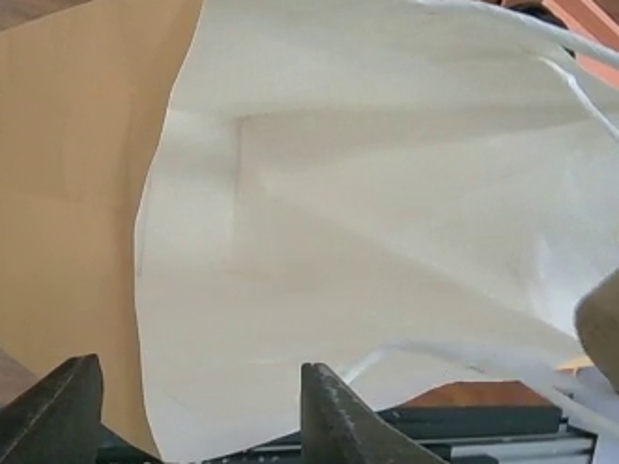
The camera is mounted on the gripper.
[request] How far does the point at (431, 442) lie from the point of view of this shot? Round it. Answer in a sentence.
[reply] The distance from the camera to the point at (431, 442) is 68 cm.
[request] The point at (86, 75) vs the point at (524, 421), which is nearer the lens? Answer in a sentence.
[reply] Out of the point at (86, 75) and the point at (524, 421), closest to the camera is the point at (86, 75).
[request] whats closer to the camera the point at (384, 444) or the point at (30, 210)
Answer in a sentence.
[reply] Out of the point at (384, 444) and the point at (30, 210), closest to the camera is the point at (384, 444).
[request] Estimate the distance that separates the point at (30, 210) and the point at (431, 442). Round it. Answer in a sentence.
[reply] A straight line from the point at (30, 210) to the point at (431, 442) would be 53 cm long.
[request] please estimate depth for the point at (51, 440)
Round it. Answer in a sentence.
[reply] Measured from the camera, the point at (51, 440) is 10 cm away.
[request] Estimate the distance from the camera to the point at (530, 463). Round it. Answer in a sentence.
[reply] Judging by eye, the point at (530, 463) is 79 cm from the camera.
[request] Estimate the true distance between the point at (530, 463) and the point at (524, 421). Round it. Answer in a sentence.
[reply] The estimated distance from the point at (524, 421) to the point at (530, 463) is 5 cm.
